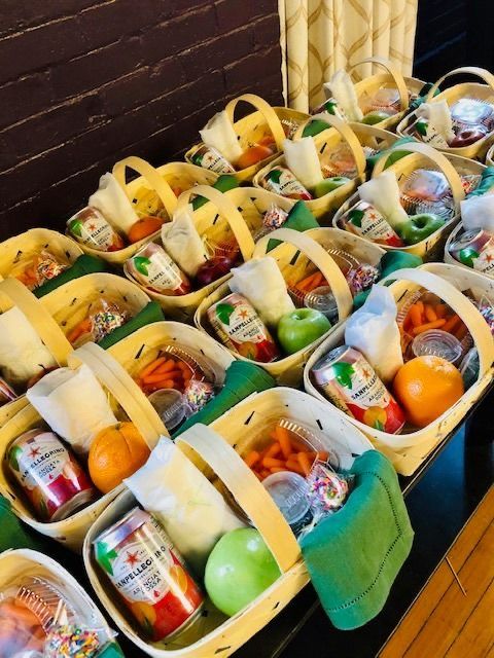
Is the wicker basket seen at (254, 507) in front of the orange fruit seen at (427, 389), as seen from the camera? Yes
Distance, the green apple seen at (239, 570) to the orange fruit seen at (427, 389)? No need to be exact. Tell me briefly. Just about 12 inches.
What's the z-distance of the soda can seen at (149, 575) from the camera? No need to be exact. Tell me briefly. Somewhere near 35 inches.
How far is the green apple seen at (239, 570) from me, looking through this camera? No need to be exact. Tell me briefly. 35 inches from the camera.
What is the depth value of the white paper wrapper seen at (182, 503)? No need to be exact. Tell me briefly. Roughly 36 inches.
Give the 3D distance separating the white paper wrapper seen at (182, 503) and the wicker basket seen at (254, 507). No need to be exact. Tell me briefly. Roughly 4 inches.
